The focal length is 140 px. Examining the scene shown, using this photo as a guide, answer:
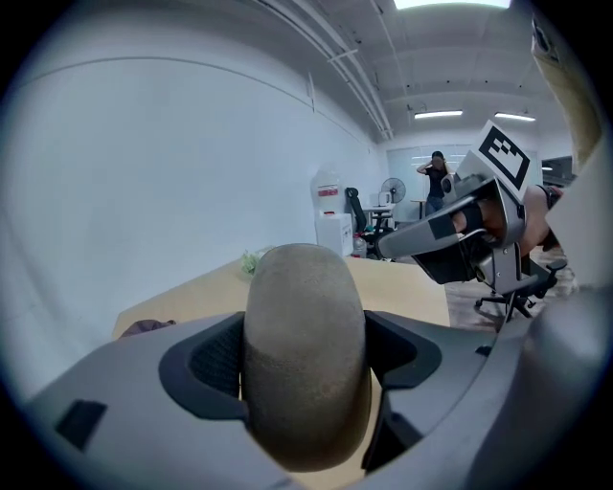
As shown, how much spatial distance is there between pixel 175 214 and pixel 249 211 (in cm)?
48.1

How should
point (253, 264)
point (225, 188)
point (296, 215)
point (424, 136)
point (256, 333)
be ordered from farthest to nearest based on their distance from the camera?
point (424, 136), point (296, 215), point (225, 188), point (253, 264), point (256, 333)

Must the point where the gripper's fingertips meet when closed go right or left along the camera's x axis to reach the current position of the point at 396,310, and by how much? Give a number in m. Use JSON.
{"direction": "right", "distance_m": 0.234}

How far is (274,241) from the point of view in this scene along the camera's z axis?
1.20 m

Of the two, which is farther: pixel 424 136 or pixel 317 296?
pixel 424 136

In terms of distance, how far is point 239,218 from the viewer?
94.7 centimetres

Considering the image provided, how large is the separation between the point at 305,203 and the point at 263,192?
0.51m

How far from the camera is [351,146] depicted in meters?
2.44

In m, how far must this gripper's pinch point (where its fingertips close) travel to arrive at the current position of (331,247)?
1.49

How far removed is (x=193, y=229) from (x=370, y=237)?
219.1 centimetres

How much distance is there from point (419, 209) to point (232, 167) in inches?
219.42

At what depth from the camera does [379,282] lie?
47.6 cm

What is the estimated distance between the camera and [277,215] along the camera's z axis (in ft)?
3.95

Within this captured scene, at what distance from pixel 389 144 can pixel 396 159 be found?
0.64m

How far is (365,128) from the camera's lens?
333.8 cm

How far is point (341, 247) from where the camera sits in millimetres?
1511

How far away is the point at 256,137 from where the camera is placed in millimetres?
970

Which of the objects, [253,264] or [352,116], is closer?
[253,264]

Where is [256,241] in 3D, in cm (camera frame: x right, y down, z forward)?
(-38.3, -0.6, 106.0)

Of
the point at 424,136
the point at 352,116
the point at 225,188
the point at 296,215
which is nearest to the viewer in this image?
the point at 225,188

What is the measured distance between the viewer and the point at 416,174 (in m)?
4.18

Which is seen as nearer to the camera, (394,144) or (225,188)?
(225,188)

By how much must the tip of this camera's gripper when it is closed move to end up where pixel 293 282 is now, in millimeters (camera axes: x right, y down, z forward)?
(-16, -31, -31)

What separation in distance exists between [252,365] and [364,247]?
2223 mm

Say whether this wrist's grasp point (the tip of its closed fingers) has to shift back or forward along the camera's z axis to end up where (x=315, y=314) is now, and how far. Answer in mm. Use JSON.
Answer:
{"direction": "back", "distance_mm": 42}

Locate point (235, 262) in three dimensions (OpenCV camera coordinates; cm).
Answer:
(-46.5, 13.1, 88.2)

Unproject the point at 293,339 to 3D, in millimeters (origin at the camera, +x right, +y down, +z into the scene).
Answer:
(-6, 45, 61)
